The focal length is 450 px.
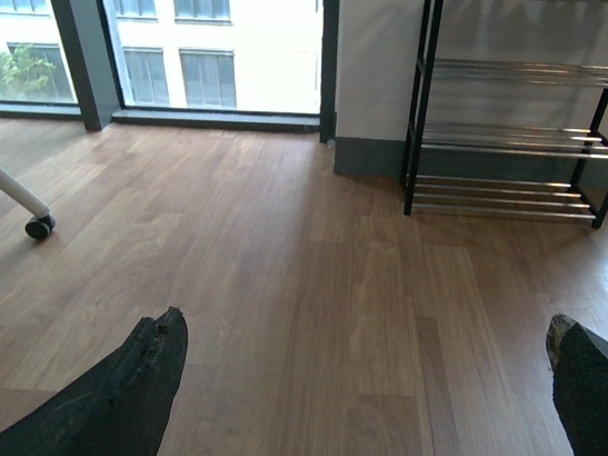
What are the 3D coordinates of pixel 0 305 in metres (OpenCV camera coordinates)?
(-0.576, 0.147, 0.861)

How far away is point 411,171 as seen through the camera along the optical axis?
111.0 centimetres

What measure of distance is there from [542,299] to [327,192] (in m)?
0.603

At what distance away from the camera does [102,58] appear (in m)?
1.644

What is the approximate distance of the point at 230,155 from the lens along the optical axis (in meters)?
1.447

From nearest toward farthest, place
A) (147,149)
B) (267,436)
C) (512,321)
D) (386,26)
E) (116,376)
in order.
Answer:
(116,376) → (267,436) → (512,321) → (386,26) → (147,149)

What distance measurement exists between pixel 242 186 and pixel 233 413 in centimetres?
72.4

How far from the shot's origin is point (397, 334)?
0.774 metres

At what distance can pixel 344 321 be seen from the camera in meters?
0.803

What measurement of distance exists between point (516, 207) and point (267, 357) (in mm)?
787

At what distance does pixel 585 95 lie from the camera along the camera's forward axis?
3.701 ft

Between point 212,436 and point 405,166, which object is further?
point 405,166

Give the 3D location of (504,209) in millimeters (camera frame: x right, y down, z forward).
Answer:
(520, -47, 1127)

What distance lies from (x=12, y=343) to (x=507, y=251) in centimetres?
98.8

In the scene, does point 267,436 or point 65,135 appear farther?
point 65,135

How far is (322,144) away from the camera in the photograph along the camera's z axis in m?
1.521

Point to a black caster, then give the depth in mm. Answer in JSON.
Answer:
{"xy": [39, 226], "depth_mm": 1061}

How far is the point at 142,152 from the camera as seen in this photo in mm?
1466
